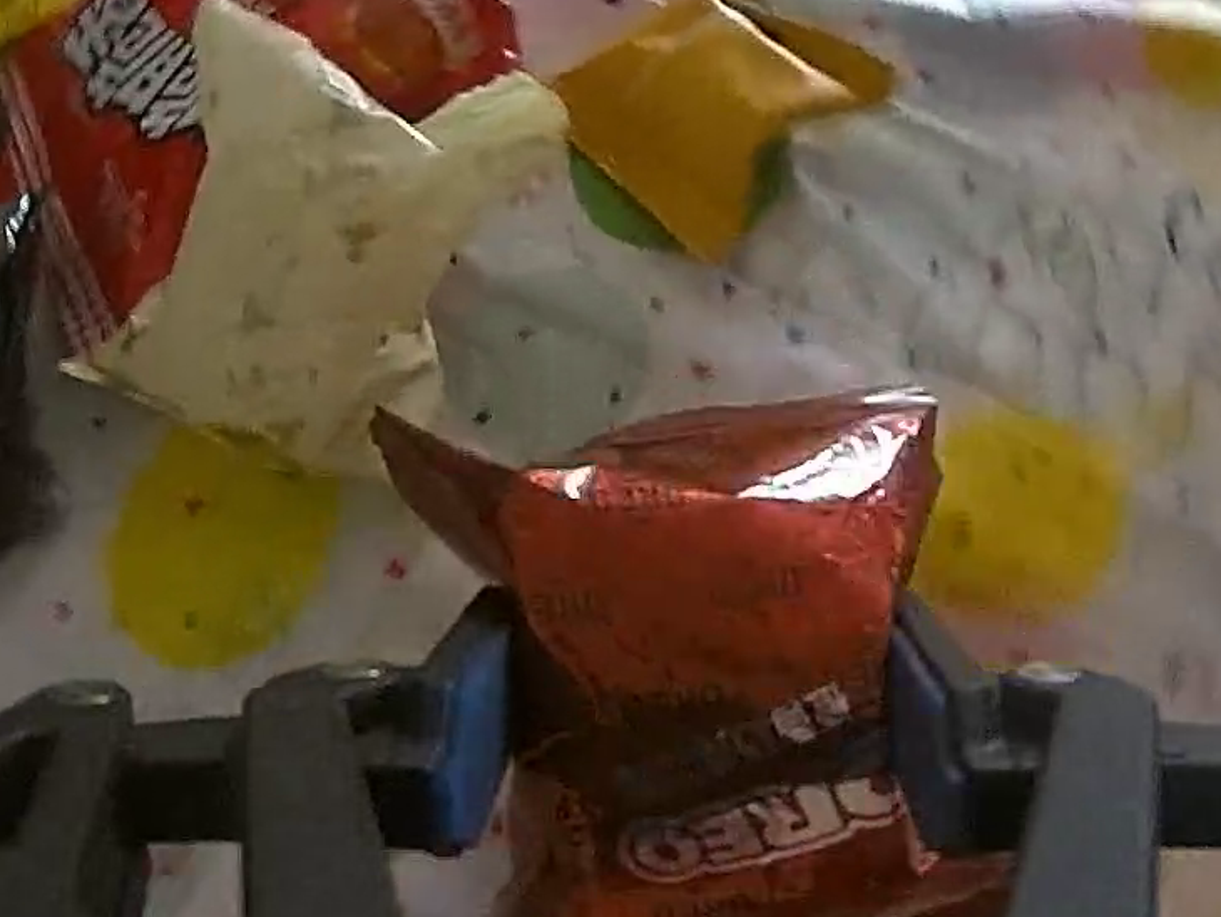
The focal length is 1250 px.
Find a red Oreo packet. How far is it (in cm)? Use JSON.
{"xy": [715, 611], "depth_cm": 12.1}
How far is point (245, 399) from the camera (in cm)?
19.2
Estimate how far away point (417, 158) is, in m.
0.194
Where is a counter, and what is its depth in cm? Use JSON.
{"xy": [1066, 226], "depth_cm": 25.7}
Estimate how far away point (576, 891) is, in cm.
12.1
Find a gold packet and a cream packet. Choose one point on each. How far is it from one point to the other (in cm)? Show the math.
Gold packet: at (698, 126), depth ≈ 23.9 cm
Cream packet: at (330, 226), depth ≈ 18.8 cm
Offset in the image plane ≈ 6.1 cm
Depth offset = 23.9 − 18.8 = 5.1 cm
Distance = √(offset in the image plane² + depth offset²) = √(6.1² + 5.1²) = 8.0 cm
